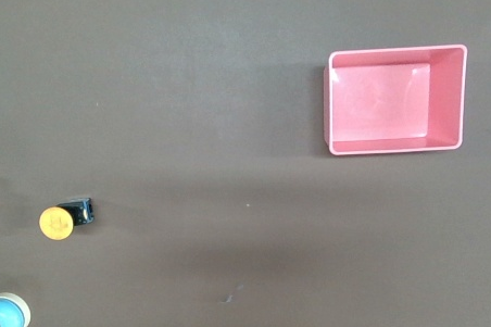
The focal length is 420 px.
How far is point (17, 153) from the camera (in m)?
0.547
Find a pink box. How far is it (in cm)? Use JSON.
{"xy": [393, 100], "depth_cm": 51.5}
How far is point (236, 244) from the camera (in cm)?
56.5
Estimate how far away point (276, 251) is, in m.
0.565
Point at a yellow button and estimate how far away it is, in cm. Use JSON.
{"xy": [55, 219], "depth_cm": 48.5}
